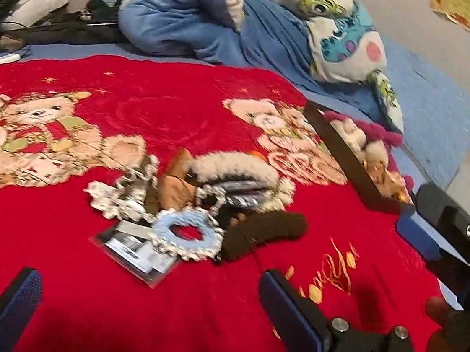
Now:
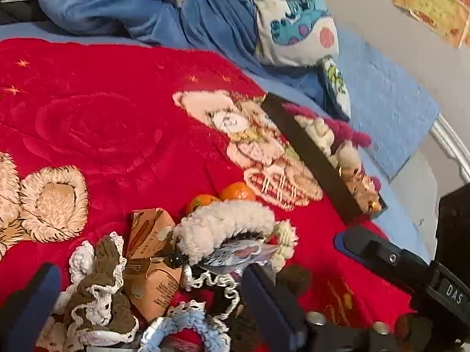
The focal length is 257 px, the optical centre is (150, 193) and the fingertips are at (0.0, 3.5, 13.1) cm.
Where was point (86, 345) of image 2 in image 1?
[122, 216]
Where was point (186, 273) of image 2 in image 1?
[197, 190]
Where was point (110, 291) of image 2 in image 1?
[143, 181]
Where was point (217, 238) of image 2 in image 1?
[219, 169]
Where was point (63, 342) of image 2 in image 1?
[107, 209]
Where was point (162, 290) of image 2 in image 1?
[176, 191]
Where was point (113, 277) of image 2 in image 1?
[145, 172]
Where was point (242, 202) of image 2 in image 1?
[246, 155]
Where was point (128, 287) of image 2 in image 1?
[158, 188]
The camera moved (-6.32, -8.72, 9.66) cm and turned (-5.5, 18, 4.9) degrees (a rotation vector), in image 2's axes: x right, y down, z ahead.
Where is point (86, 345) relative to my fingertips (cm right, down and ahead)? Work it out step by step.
In image 1: (122, 216)
Lens distortion: too large to triangulate
Depth ~ 13.3 cm
Right of the camera ~ -3.9 cm
Down from the camera ~ 9.2 cm
Offset = (right, down, depth) - fingertips = (-3.9, 9.2, 13.3) - (0.0, 3.5, 13.1) = (-3.9, 5.7, 0.2) cm
Between the fingers? no
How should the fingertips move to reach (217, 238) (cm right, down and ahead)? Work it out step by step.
In image 1: (219, 169)
Lens distortion: small
Corrected for the turn = (219, 169) rotated by (5.5, -18, -4.9) degrees = (134, 143)
Shift in y = 143 - 238 = -95 px
Pixels from centre = 143 - 193 = -50 px
Depth = (focal length * move down - pixels from centre * move ahead) / shift = (257 * (-8.72) - (-50) * 9.66) / (-95) = (-2241.04 - (-483)) / (-95) = -1758.04 / (-95) = 18.5 cm
Right of the camera ~ 5.0 cm
Down from the camera ~ 3.4 cm
Offset = (right, down, depth) - fingertips = (5.0, 3.4, 18.5) - (0.0, 3.5, 13.1) = (5.0, -0.1, 5.4) cm
Between the fingers? no
